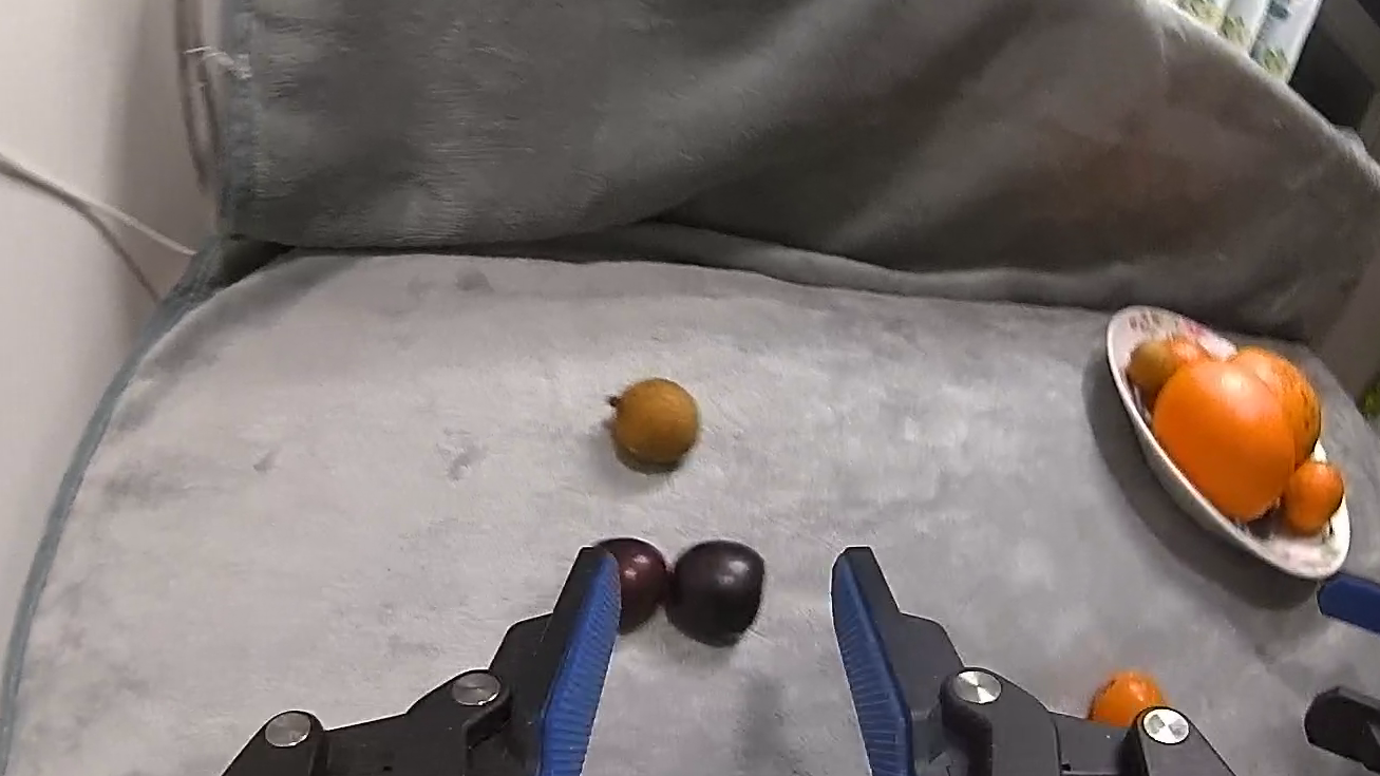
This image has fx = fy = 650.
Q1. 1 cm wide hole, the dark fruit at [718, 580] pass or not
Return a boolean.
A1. false

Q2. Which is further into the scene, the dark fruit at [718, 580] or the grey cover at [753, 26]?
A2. the grey cover

